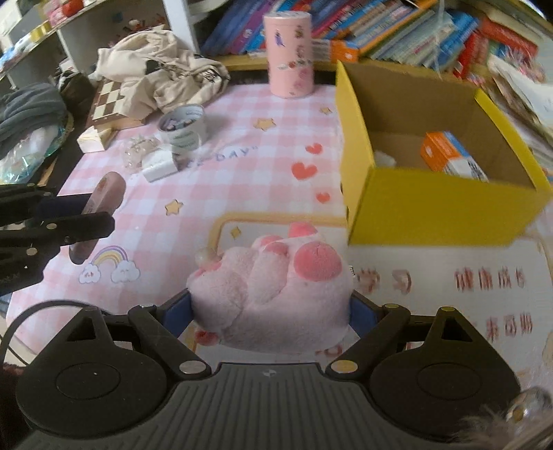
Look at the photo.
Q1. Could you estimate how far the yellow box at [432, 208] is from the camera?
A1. 0.198 m

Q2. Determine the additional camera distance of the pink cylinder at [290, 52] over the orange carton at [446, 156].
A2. 0.084 m

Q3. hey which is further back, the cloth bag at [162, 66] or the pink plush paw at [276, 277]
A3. The cloth bag

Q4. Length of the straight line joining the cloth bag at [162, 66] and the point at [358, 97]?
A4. 0.367 m

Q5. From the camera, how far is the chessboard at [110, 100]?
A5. 0.425 m

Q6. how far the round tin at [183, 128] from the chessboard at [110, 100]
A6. 0.254 m

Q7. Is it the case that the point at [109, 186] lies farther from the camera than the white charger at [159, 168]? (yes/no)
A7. No

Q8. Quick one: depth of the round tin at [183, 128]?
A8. 0.350 m

